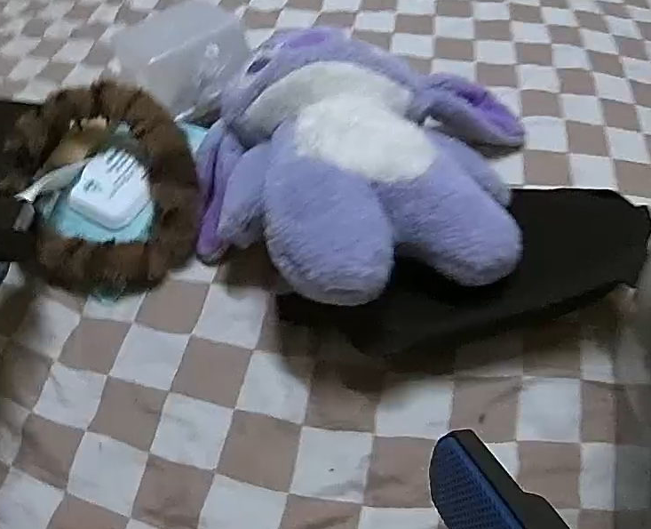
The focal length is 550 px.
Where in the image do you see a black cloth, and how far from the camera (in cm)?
(490, 279), 26.7 cm

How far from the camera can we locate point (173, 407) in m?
0.289

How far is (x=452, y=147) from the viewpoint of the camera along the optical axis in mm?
318

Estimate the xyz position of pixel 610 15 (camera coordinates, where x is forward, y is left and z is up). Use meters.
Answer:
(0.503, -0.329, 0.265)

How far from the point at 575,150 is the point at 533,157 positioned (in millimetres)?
41

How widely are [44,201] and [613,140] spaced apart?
17.45 inches

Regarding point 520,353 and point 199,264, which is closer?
point 520,353

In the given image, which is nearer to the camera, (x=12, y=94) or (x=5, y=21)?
(x=12, y=94)

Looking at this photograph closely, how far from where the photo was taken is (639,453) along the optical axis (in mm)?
258

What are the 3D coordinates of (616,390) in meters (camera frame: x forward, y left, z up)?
(0.283, -0.174, -0.070)

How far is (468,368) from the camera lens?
0.296 meters

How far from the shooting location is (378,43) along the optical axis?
0.480 m

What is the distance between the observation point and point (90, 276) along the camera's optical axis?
1.065 feet

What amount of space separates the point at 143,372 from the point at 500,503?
0.251m

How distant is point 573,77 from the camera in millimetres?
442

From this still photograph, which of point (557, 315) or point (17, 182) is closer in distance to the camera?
point (557, 315)

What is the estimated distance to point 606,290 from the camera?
27.8 centimetres

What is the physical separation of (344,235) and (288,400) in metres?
0.097
